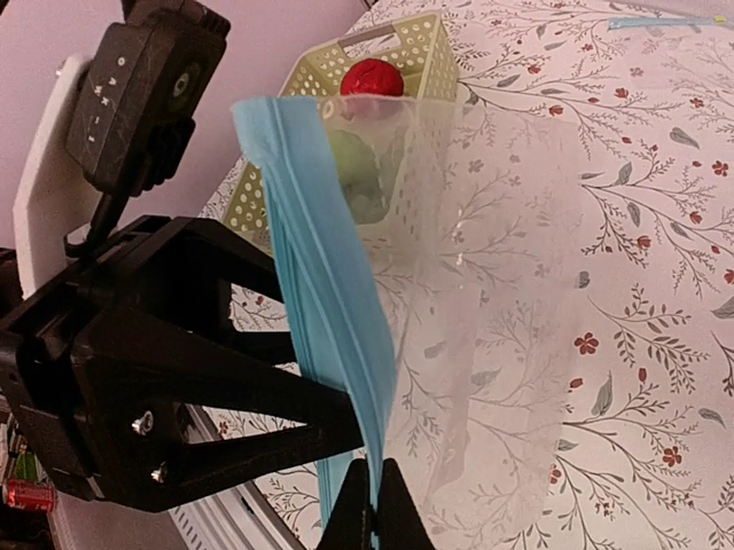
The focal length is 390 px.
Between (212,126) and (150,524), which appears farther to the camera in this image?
(212,126)

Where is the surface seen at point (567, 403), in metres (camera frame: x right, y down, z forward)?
(0.139, 0.091, 0.240)

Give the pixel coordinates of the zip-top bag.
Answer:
[505, 287]

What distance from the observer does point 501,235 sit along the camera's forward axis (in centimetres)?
31.8

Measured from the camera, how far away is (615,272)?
0.841 feet

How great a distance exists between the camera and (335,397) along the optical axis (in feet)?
0.325

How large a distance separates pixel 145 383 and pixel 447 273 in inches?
10.98

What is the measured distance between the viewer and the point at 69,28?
0.358m

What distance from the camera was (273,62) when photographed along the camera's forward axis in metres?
0.612

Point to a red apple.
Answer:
[371,78]

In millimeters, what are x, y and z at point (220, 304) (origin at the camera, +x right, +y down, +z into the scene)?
(-58, 12, 145)

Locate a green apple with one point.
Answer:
[356, 172]

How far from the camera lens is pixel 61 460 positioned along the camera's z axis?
0.257 ft

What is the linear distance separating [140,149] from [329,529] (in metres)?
0.096

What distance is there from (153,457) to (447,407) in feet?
0.765

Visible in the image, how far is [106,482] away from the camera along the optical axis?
0.086 metres

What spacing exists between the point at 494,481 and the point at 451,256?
0.188 meters

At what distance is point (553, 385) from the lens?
250mm

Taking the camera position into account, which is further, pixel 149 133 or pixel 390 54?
pixel 390 54

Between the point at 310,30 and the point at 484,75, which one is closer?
the point at 484,75

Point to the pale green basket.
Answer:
[427, 52]
